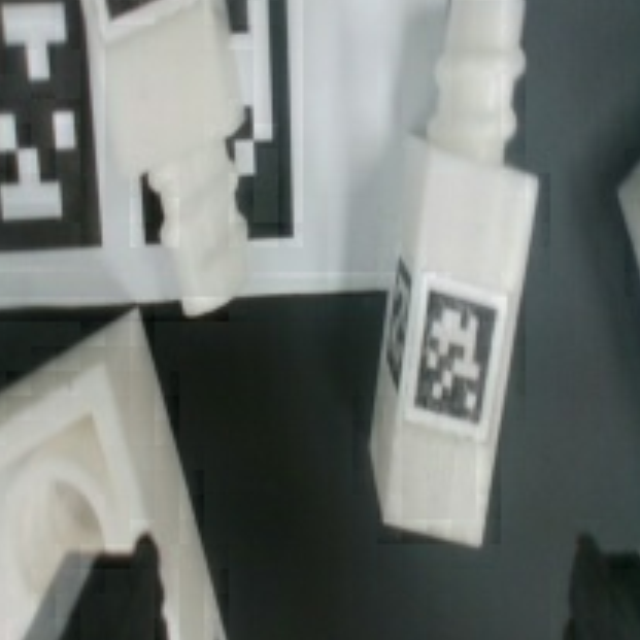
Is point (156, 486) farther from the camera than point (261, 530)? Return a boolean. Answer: False
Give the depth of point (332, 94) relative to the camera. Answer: 0.153 m
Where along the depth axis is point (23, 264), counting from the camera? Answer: 0.158 m
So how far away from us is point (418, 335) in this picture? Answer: 0.135 m
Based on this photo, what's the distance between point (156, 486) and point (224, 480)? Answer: 0.028 m
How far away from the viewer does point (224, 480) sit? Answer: 0.173 m
